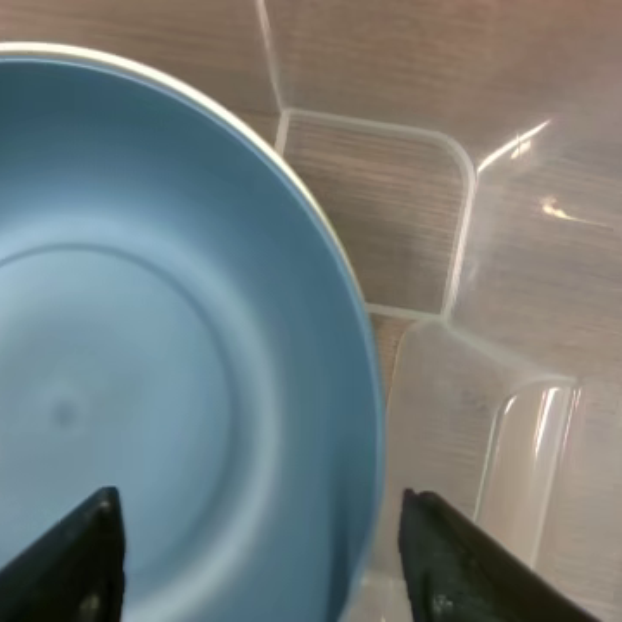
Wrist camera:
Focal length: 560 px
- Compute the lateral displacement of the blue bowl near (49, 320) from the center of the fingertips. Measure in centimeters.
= left: 8.3
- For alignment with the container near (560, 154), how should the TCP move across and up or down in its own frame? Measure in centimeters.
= right: 11.0; up: 3.6
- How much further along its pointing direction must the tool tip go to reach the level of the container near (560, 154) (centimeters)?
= 15.2
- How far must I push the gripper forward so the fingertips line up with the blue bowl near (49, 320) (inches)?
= 4.3
